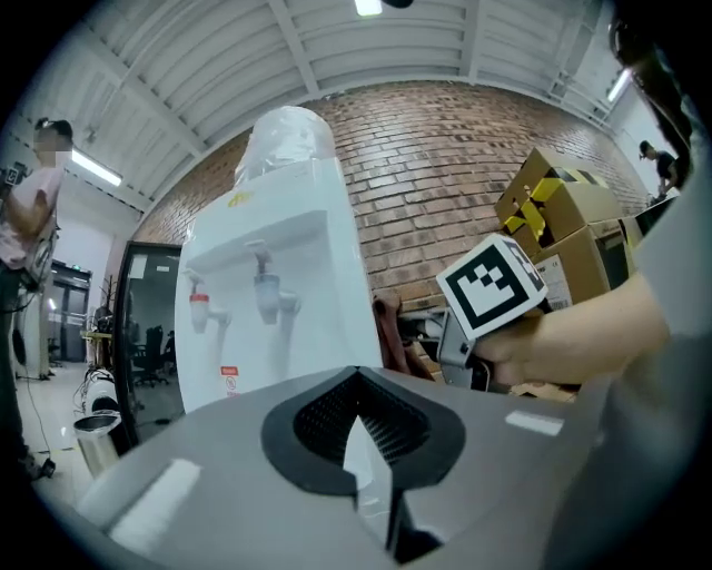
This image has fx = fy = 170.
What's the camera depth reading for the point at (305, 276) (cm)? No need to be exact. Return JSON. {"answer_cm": 19}
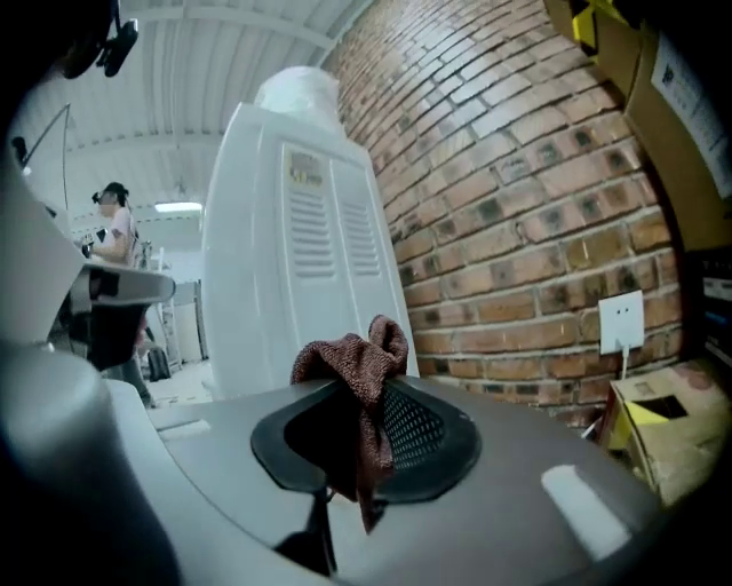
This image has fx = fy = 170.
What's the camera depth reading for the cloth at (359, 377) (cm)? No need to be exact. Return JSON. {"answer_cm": 9}
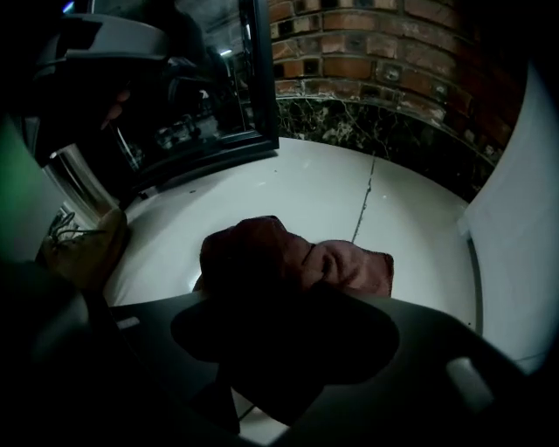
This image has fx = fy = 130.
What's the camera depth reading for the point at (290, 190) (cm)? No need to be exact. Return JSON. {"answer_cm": 20}
